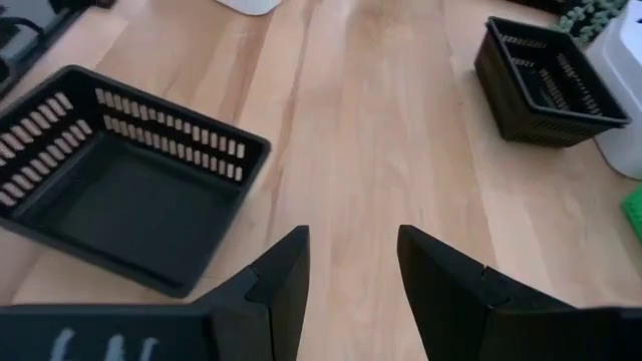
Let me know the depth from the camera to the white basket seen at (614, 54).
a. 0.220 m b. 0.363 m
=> b
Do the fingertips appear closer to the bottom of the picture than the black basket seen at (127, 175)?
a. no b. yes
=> b
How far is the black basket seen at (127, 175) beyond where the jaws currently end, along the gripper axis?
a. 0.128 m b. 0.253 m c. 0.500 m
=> a
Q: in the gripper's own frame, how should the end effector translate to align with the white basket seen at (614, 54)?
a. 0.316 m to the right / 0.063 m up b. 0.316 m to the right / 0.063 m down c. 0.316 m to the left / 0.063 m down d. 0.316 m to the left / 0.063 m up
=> a
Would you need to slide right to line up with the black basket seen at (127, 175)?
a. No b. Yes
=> a
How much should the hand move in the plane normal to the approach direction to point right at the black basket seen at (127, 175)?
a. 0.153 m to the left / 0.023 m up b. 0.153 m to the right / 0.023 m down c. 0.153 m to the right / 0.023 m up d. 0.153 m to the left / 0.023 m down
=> d
